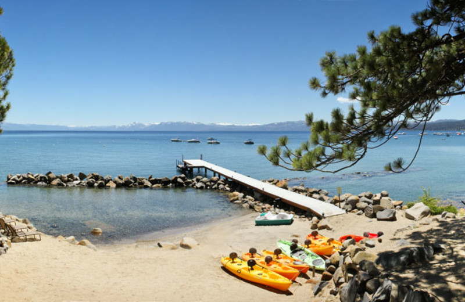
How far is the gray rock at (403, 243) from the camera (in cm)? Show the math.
Edges: (395, 244), (409, 242)
True size ≈ 38.3 cm
Apparent size = √((409 - 395)² + (244 - 242)²) = 14 px
Focal length ≈ 310 px
Distance from the camera = focal length · true size / apparent size = 310 · 38.3 / 14 = 848.1 cm
